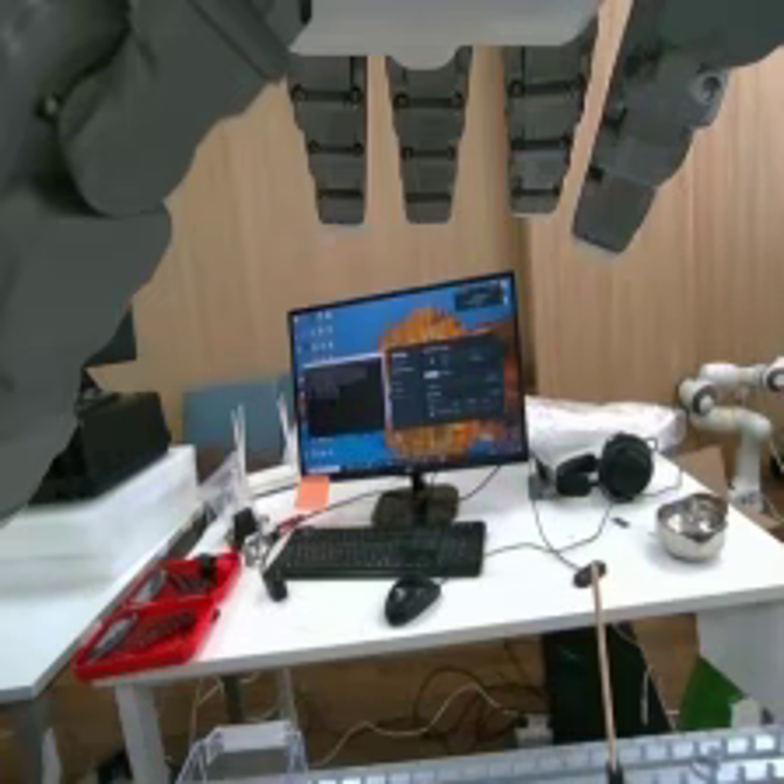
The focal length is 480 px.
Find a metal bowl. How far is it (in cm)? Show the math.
Position in the image: (691, 526)
Edge pixels: (659, 526), (726, 526)
Size in pixels = 726 − 659 = 67 px
Physical size ≈ 11.2 cm
Distance = focal length × physical size / size in pixels = 480 × 11.2 / 67 = 80.2 cm
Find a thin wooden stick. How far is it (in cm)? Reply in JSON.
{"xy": [596, 593], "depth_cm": 39.3}
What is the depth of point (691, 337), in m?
2.572
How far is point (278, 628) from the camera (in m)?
0.846
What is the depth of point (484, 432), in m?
1.099
